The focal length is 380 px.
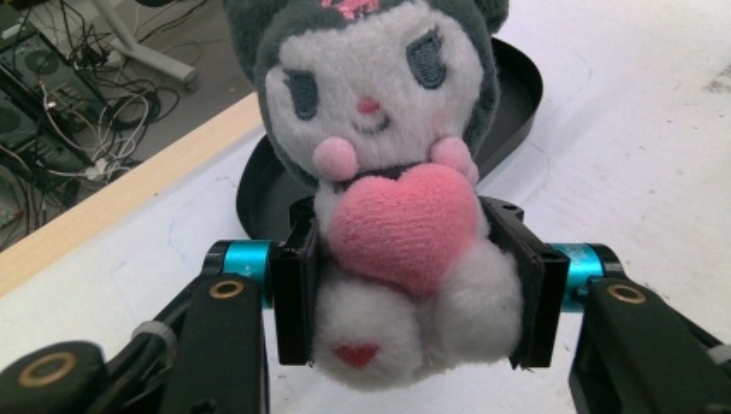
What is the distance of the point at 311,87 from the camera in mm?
68

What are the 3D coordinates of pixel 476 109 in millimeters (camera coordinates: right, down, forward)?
(23, -20, 76)

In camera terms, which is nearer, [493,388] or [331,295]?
[331,295]

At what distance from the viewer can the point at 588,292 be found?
7.0cm

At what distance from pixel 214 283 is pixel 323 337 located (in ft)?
0.075

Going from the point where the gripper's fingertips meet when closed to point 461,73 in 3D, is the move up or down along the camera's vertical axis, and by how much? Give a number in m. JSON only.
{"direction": "up", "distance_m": 0.032}

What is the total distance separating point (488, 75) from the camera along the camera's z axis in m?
0.075

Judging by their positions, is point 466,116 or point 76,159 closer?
point 466,116

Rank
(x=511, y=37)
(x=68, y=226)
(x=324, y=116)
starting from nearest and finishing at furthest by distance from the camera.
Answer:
(x=324, y=116) → (x=68, y=226) → (x=511, y=37)

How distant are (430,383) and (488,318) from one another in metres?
0.196

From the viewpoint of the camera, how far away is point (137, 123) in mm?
1368

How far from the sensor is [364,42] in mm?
65

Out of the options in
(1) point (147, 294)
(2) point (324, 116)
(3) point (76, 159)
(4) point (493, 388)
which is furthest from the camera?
(3) point (76, 159)

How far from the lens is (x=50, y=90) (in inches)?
49.27

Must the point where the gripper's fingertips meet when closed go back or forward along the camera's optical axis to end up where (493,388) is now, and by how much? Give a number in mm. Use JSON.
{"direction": "forward", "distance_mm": 117}

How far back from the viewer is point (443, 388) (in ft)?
0.766

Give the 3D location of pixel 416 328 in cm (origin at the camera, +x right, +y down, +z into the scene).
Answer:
(0.9, 2.2, 6.8)

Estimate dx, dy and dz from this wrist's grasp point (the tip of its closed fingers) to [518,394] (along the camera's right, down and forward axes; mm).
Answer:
(84, 107, 114)

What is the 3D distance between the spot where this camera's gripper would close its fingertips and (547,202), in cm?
22.6

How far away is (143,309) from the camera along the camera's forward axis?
28.5cm

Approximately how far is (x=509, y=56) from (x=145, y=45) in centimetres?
178.8

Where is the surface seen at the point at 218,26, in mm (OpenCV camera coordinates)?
(-659, -804, 1660)

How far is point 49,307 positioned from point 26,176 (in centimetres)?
119.0

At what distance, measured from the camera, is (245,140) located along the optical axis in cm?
37.0

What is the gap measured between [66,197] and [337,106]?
58.56 inches

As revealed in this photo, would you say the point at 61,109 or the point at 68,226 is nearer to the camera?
the point at 68,226

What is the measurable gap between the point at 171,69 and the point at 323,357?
1635mm
